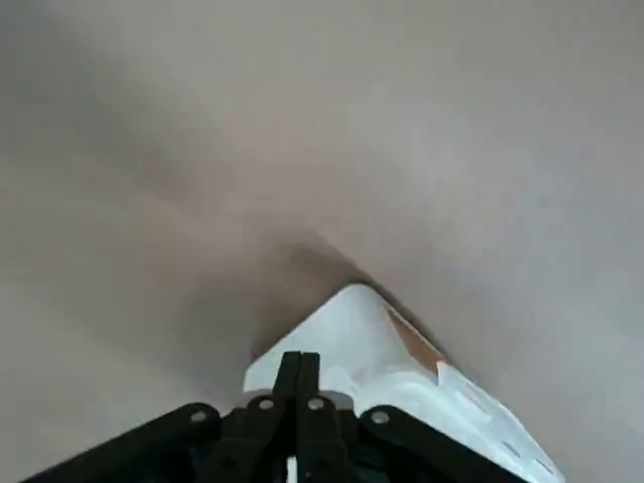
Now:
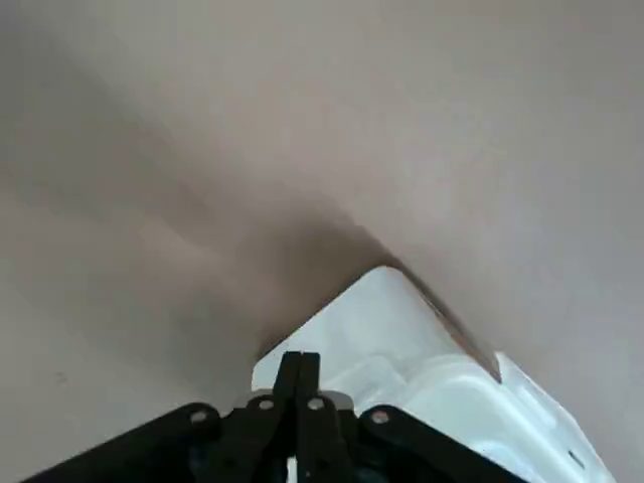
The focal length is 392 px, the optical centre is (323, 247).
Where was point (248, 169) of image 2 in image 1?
[238, 202]
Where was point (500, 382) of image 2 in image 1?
[438, 386]
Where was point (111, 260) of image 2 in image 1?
[121, 277]
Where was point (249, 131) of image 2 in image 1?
[238, 170]
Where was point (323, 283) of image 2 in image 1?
[305, 297]
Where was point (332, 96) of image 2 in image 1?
[309, 140]
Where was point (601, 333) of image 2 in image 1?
[559, 341]
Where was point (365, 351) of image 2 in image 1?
[334, 359]
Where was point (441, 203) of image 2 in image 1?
[408, 229]
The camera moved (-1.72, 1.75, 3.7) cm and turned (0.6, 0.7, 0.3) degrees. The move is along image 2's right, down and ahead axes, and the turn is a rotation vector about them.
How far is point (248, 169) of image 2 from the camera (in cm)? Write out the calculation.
Match in image 1: (238, 202)
Lens distortion: small
Without the rotation = (238, 202) rotated by (-0.6, -0.7, -0.3) degrees = (233, 206)
Parallax in y = 206 − 169 = 37 px
Pixels from centre = 206 − 247 = -41 px
Depth = (focal length × move down − pixels from centre × move ahead) / parallax = (392 × 1.75 − (-41) × 3.7) / 37 = (686 − (-151.7)) / 37 = 837.7 / 37 = 22.6 cm
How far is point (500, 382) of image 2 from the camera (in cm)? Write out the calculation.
Match in image 1: (438, 386)
Lens distortion: small
Without the rotation = (438, 386) rotated by (-0.6, -0.7, -0.3) degrees = (434, 390)
Parallax in x = 434 − 500 = -66 px
Pixels from centre = 434 − 323 = 111 px
Depth = (focal length × move right − pixels from centre × move ahead) / parallax = (392 × (-1.72) − 111 × 3.7) / (-66) = (-674.24 − 410.7) / (-66) = -1084.94 / (-66) = 16.4 cm
